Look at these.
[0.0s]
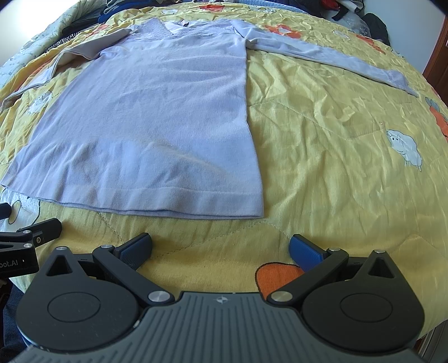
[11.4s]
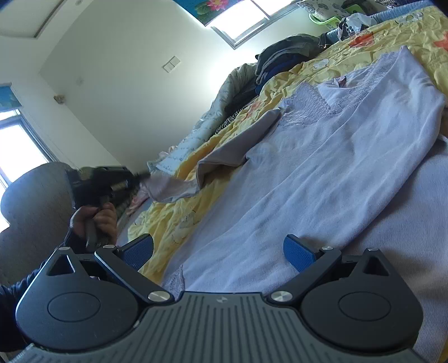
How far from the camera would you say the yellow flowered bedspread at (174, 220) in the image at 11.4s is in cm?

Its depth is about 39.8 cm.

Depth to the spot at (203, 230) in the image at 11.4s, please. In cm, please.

Roughly 27.1 cm from the viewpoint.

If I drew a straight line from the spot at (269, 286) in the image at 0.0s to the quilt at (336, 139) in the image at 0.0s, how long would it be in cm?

About 17.3 cm.

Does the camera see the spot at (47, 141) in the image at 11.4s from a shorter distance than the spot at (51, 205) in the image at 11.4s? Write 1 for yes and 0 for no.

0

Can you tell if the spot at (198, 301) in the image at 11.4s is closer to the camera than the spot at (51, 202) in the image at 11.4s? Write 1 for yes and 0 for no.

1

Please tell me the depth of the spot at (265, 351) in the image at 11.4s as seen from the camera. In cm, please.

Roughly 3.6 cm from the viewpoint.

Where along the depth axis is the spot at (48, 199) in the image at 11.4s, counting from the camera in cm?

It's 111.2 cm away.

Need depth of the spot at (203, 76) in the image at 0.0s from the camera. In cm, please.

Depth: 25.6 cm.

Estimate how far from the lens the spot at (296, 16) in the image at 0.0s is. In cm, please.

Roughly 52.2 cm from the viewpoint.

